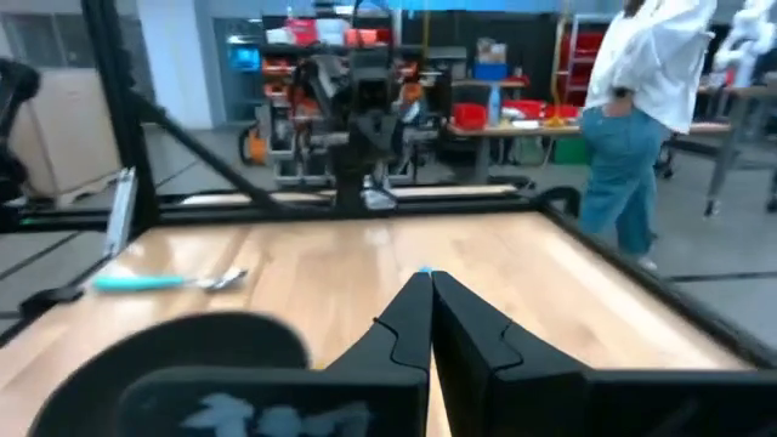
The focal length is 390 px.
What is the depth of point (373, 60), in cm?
53.4
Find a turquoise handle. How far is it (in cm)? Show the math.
Position in the image: (106, 283)
Edge pixels: (92, 284), (185, 282)
Apparent span = sqrt((185 - 92)^2 + (284 - 282)^2) = 93 px
Real span ≈ 11.7 cm
Depth = focal length * real span / apparent span = 390 * 11.7 / 93 = 49.1 cm
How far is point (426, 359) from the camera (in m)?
0.06
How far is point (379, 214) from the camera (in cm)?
73.4
